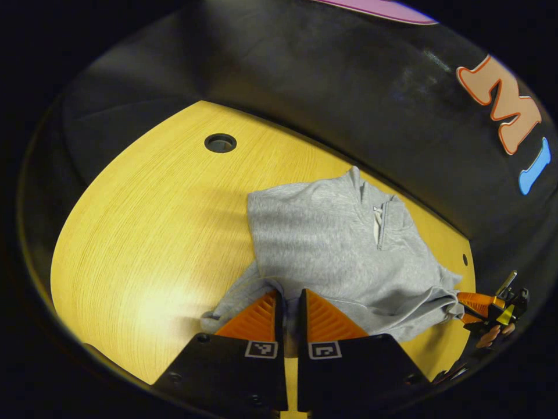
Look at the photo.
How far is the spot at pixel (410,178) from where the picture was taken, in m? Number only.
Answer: 0.352
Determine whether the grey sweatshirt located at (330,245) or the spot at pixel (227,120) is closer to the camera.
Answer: grey sweatshirt located at (330,245)
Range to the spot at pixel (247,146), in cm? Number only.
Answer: 28.5
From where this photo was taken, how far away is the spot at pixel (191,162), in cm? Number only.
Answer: 23.6
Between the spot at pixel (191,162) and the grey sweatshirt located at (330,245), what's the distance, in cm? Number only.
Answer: 22.4
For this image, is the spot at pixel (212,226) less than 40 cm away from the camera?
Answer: Yes
